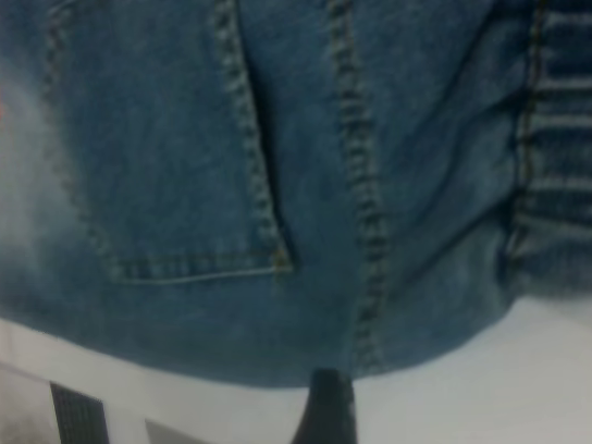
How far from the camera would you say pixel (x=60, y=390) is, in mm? around 412 mm
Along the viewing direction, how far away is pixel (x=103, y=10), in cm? around 25.8 cm
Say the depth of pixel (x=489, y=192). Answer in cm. around 18.2 cm
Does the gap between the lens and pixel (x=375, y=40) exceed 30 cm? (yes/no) no
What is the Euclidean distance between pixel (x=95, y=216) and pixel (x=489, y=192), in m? around 0.192 m
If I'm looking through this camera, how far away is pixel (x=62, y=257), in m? around 0.338 m
